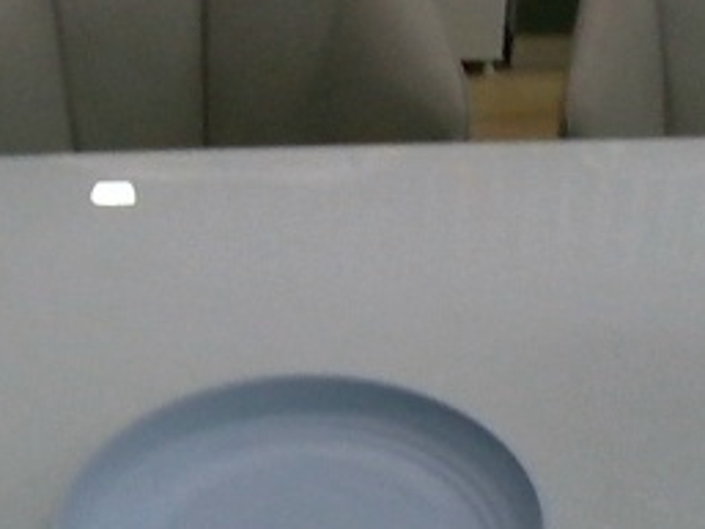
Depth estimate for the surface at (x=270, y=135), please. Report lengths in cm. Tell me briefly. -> Approximately 103.4 cm.
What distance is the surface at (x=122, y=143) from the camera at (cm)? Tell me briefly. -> 103.7 cm from the camera.
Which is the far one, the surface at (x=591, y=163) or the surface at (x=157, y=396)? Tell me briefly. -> the surface at (x=591, y=163)
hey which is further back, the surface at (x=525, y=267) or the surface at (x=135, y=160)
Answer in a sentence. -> It would be the surface at (x=135, y=160).
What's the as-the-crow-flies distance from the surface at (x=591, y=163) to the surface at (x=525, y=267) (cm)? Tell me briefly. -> Estimated: 18.4 cm.
